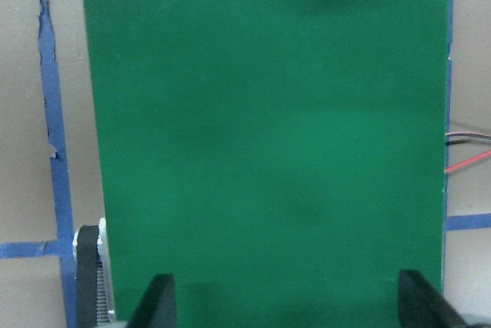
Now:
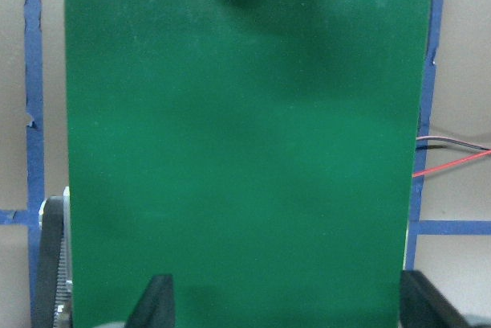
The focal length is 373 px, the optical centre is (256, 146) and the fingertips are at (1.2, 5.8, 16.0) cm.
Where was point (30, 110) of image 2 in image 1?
[53, 142]
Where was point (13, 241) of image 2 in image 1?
[46, 272]
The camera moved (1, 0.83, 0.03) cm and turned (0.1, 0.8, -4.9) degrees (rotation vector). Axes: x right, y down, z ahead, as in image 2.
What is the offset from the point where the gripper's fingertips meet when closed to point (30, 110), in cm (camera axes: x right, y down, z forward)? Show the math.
In image 1: (53, 142)
Lens distortion: small
Corrected for the turn = (53, 142) rotated by (-0.1, -0.8, 4.9) degrees = (47, 125)
Shift in x = 47 - 30 = 17 px
Pixels from centre = 47 - 256 = -209 px
Depth = (focal length * move right - pixels from centre * move ahead) / shift = (373 * 1 - (-209) * 0.03) / 17 = (373 - (-6.27)) / 17 = 379.27 / 17 = 22.3 cm
Right of the camera = (x - centre x) * depth / focal length = (30 - 256) * 22.3 / 373 = -13.5 cm
Down from the camera = (y - centre y) * depth / focal length = (110 - 146) * 22.3 / 373 = -2.2 cm
Offset = (right, down, depth) - fingertips = (-13.5, -2.2, 22.3) - (1.2, 5.8, 16.0) = (-14.7, -8.0, 6.3) cm
Between the fingers? no
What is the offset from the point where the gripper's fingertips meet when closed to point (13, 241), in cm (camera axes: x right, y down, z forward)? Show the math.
In image 1: (46, 272)
Lens distortion: small
Corrected for the turn = (46, 272) rotated by (-0.1, -0.8, 4.9) degrees = (29, 255)
Shift in x = 29 - 13 = 16 px
Pixels from centre = 29 - 256 = -227 px
Depth = (focal length * move right - pixels from centre * move ahead) / shift = (373 * 1 - (-227) * 0.03) / 16 = (373 - (-6.81)) / 16 = 379.81 / 16 = 23.7 cm
Right of the camera = (x - centre x) * depth / focal length = (13 - 256) * 23.7 / 373 = -15.4 cm
Down from the camera = (y - centre y) * depth / focal length = (241 - 146) * 23.7 / 373 = 6.0 cm
Offset = (right, down, depth) - fingertips = (-15.4, 6.0, 23.7) - (1.2, 5.8, 16.0) = (-16.6, 0.2, 7.7) cm
Between the fingers? no
